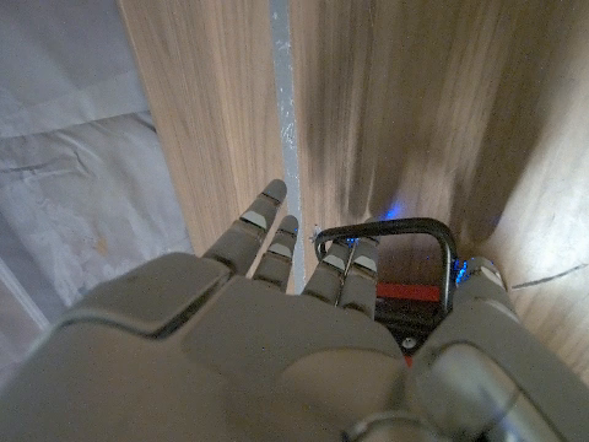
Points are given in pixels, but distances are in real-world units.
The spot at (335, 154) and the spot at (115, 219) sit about 0.350 m from each other.
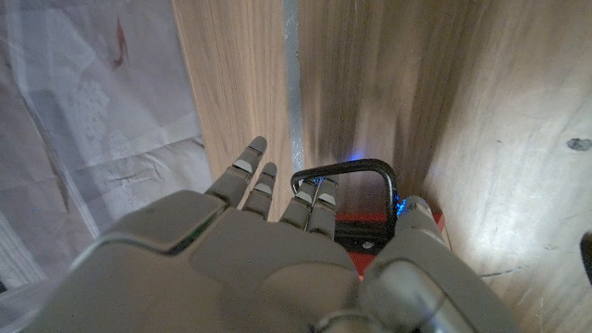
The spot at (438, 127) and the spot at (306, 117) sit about 0.123 m from each other.
